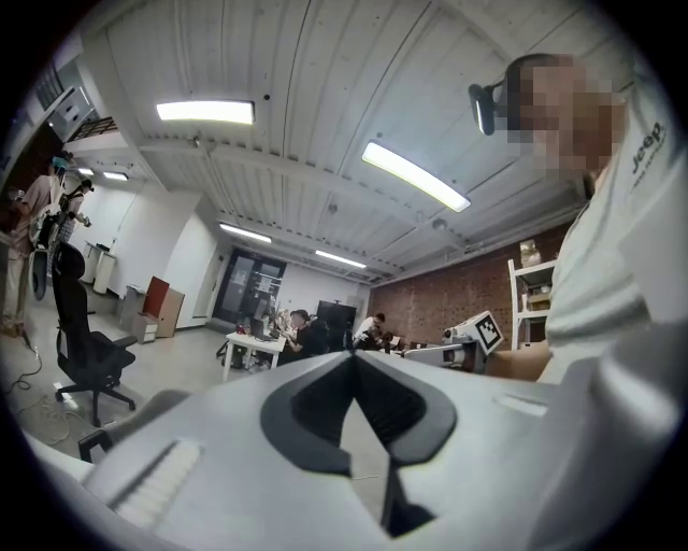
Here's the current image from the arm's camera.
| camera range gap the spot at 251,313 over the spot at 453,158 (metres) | 0.55 |
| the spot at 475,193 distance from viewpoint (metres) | 1.62 |
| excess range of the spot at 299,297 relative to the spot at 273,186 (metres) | 2.39 |
